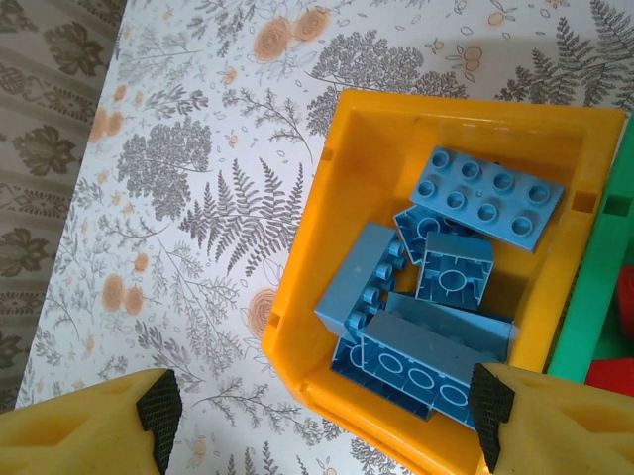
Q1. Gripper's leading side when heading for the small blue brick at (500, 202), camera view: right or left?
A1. right

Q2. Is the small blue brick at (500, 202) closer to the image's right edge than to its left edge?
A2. yes

